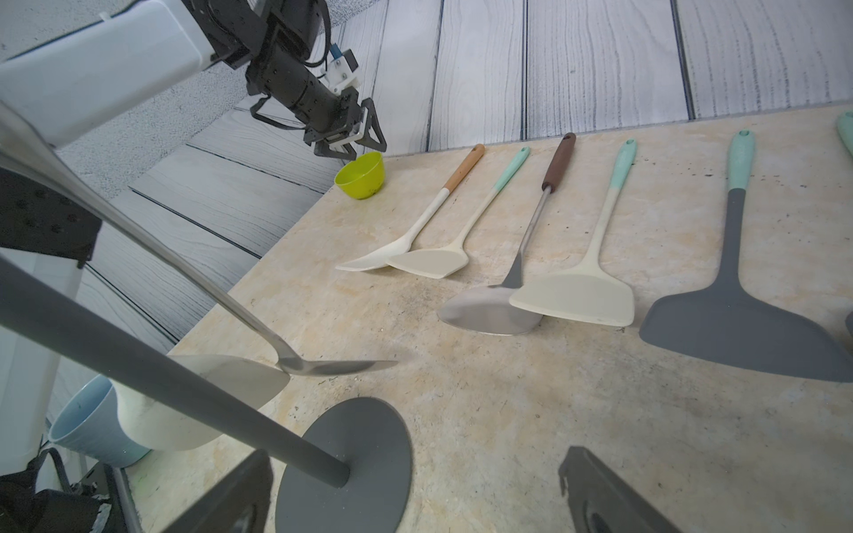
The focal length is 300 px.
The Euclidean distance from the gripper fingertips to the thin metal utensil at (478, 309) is 20.8 cm.
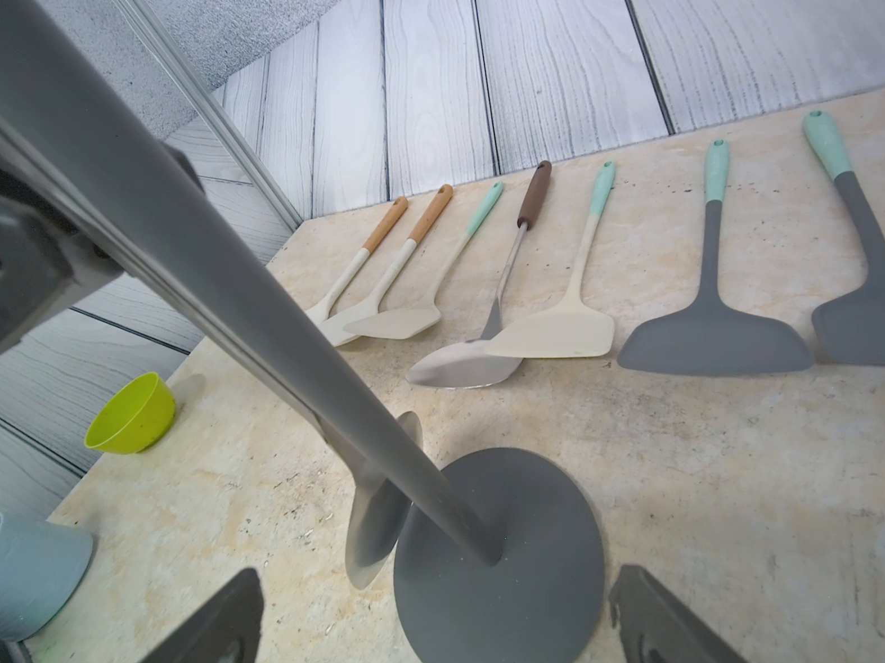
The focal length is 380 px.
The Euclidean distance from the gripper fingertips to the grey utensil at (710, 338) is 22.9 cm.
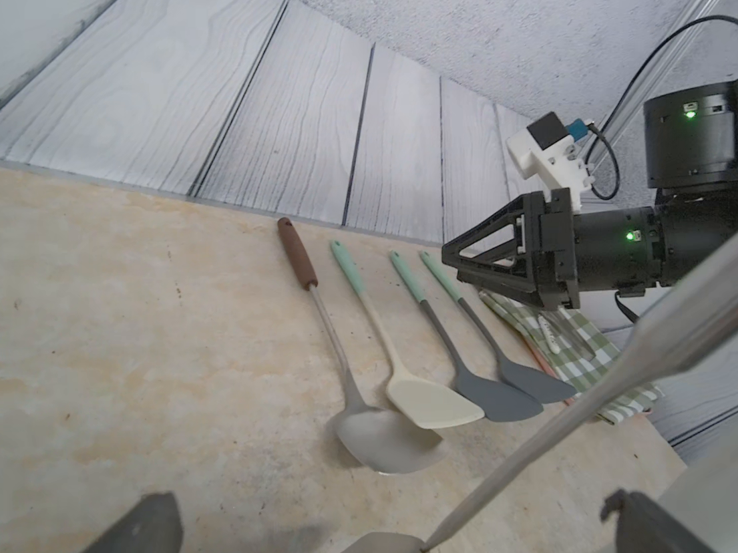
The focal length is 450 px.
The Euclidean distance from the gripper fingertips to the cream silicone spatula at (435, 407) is 36.6 cm.
